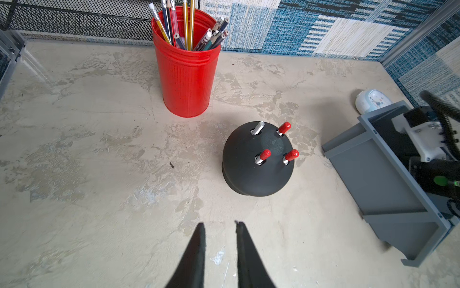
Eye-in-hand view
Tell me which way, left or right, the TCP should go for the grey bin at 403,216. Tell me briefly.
Right, that's it.

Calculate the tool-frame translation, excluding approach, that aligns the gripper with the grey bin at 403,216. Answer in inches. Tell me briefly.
The gripper should go 12.0 in right and 5.6 in down.

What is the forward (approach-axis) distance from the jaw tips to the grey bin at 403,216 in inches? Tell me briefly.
About 4.9 in.

